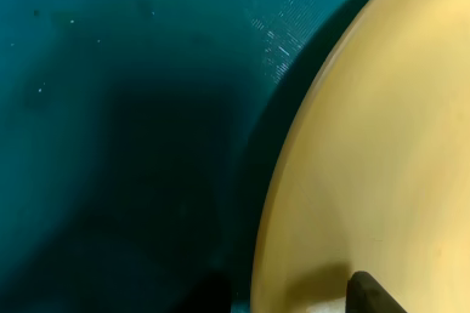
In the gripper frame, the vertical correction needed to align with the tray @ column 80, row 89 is 4.7 cm up.
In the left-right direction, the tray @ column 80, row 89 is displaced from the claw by 4.4 cm to the left.
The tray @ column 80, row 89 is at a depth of 8.5 cm.
